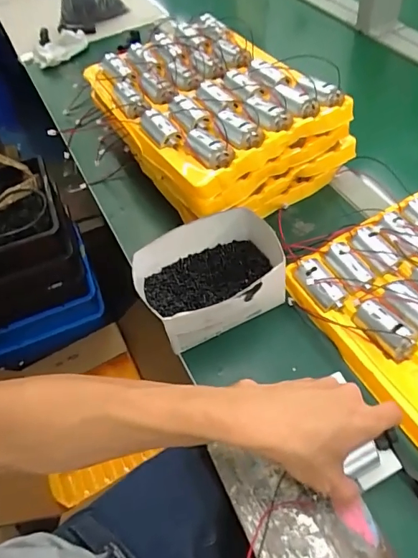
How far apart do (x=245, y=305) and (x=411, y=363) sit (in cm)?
17.5

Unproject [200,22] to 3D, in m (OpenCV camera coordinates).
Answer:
(-0.014, -0.397, 0.633)

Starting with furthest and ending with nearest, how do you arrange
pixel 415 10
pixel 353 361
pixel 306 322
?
pixel 415 10 > pixel 306 322 > pixel 353 361

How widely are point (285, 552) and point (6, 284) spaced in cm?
77.3

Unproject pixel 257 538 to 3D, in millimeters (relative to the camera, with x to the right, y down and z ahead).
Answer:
(41, 209, 367)

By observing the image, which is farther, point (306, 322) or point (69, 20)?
point (69, 20)

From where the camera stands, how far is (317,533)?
0.361m

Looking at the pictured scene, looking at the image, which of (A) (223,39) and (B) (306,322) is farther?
(A) (223,39)

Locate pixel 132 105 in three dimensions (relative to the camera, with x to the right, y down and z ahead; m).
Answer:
(-0.097, -0.221, 0.534)

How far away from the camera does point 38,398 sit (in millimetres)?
345

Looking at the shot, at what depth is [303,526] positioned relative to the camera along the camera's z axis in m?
0.366

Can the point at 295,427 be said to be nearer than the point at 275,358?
Yes

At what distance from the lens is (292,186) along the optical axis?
57.0cm

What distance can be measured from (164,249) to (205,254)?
5.2 centimetres

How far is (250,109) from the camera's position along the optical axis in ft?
1.591

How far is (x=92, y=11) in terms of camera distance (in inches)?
35.09

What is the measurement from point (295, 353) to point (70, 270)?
0.640 meters

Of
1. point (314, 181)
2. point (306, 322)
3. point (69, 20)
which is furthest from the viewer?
point (69, 20)

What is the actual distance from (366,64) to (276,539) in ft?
2.908

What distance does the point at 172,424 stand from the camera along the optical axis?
31.9 cm

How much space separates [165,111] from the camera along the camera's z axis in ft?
1.762

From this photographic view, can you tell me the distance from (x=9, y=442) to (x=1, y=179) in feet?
2.582

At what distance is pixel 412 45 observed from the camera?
0.785 meters
